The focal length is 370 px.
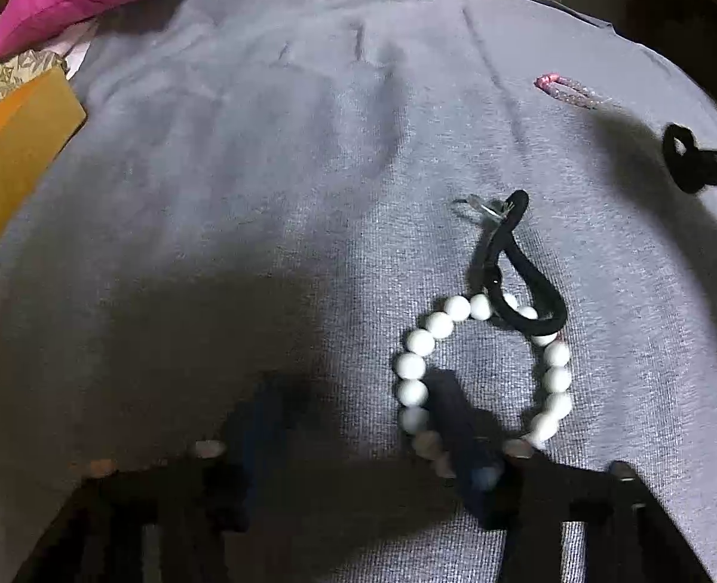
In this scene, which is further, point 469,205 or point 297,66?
point 297,66

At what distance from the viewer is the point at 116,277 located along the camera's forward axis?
0.487ft

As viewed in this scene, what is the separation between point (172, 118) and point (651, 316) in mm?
308

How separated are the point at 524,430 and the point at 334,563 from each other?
0.251ft

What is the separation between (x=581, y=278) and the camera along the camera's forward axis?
0.137 metres

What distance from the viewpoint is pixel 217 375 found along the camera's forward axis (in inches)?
4.93

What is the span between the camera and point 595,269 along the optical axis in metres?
0.139

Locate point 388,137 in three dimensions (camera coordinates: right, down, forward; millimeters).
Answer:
(16, -83, 185)

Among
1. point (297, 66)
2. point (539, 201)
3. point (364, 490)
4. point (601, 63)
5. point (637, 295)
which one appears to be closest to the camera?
point (364, 490)

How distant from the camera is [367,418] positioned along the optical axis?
117 millimetres

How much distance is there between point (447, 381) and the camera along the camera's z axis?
0.369 ft

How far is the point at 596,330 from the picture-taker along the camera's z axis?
125 mm

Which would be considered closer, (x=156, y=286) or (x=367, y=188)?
(x=156, y=286)

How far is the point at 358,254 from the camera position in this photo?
14.9 cm

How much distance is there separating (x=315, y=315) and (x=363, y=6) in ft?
1.272

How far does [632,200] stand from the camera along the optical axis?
0.530 feet

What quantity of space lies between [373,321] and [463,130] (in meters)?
0.127

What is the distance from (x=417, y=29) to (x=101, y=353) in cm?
35.9

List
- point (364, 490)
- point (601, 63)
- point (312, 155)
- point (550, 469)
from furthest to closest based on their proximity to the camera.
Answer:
point (601, 63) → point (312, 155) → point (364, 490) → point (550, 469)

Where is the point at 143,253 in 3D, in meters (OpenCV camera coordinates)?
(-0.104, -0.018, 0.156)

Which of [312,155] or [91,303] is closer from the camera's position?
[91,303]

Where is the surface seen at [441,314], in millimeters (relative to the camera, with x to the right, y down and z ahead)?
(30, 8, 128)

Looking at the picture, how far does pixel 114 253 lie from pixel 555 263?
0.208 metres
